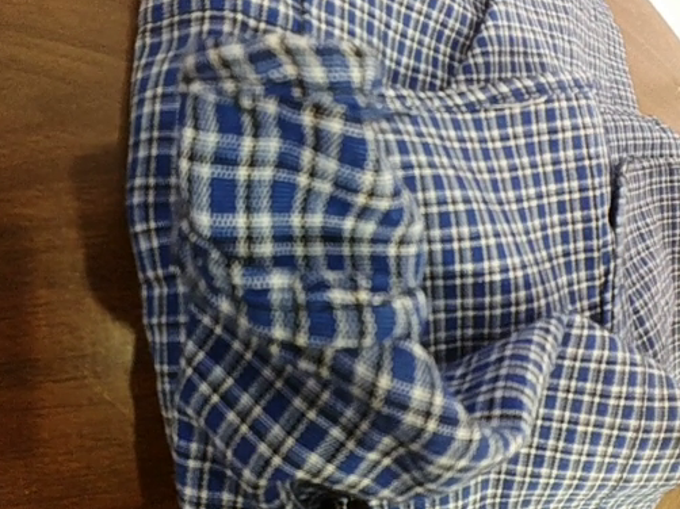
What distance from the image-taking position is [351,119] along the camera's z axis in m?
0.07

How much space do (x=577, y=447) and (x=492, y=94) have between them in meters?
0.10

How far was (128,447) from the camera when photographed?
8.6 centimetres

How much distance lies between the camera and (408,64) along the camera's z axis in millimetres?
123

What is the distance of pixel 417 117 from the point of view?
0.11 meters

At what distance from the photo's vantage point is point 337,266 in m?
0.07

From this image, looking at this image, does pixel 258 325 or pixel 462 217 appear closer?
pixel 258 325

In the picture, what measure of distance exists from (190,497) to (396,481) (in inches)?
1.67

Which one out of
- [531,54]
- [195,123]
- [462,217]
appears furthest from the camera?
[531,54]

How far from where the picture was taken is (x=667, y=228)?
18.4cm

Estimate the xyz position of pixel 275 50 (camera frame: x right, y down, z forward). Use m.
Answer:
(-0.011, -0.034, 0.071)

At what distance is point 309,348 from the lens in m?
0.07

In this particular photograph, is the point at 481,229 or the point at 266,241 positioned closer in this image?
the point at 266,241

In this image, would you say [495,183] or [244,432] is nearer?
[244,432]

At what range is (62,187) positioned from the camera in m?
0.08

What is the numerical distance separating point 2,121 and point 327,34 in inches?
3.07

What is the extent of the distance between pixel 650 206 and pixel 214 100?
0.655 feet

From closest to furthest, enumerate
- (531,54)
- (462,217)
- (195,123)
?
1. (195,123)
2. (462,217)
3. (531,54)

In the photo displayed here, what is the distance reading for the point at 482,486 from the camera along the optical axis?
0.10m

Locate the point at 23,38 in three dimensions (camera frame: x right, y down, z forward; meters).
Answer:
(-0.071, -0.050, 0.079)

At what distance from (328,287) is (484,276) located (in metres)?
0.05

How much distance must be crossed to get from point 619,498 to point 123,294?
152 mm

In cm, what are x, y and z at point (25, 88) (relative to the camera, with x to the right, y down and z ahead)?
(-6.9, -3.7, 8.0)
